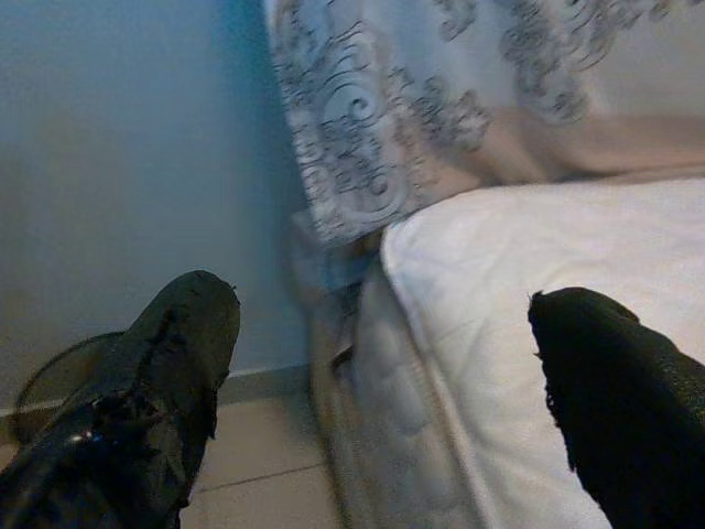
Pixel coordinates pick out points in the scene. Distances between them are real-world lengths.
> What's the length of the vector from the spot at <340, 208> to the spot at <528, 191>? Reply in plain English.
About 24.4 cm apart.
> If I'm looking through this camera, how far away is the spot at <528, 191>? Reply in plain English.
Roughly 56.0 cm.
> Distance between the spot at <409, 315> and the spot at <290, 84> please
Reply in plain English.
Somewhere around 27.5 cm.
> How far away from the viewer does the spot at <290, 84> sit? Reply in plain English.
Its depth is about 48.0 cm.
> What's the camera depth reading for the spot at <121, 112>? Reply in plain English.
62.2 cm from the camera.
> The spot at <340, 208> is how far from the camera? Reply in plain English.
About 49.4 cm from the camera.
